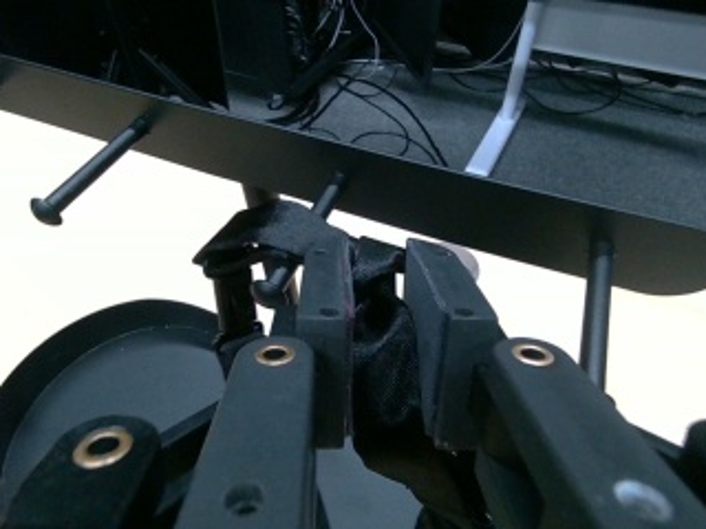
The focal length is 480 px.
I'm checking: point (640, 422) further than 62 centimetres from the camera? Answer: no
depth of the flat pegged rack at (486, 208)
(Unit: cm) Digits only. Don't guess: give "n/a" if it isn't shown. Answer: 12
